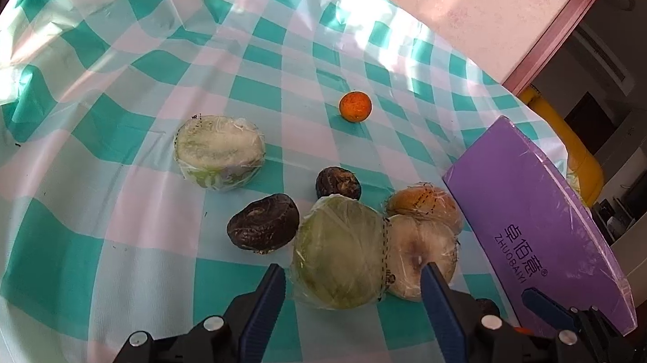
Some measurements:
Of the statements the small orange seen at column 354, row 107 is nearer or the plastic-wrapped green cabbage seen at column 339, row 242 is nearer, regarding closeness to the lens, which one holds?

the plastic-wrapped green cabbage is nearer

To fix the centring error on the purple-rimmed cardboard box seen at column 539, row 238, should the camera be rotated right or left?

right

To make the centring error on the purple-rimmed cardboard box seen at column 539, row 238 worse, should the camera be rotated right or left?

left

